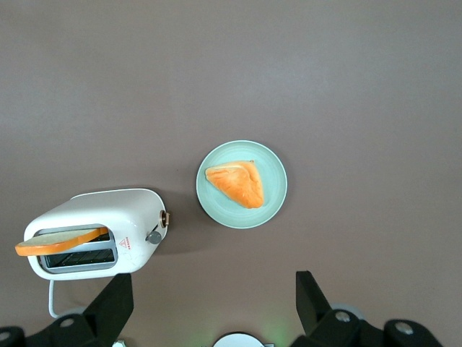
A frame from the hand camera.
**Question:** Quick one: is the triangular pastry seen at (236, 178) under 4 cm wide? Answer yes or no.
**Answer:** No

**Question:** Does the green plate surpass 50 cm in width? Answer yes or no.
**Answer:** No

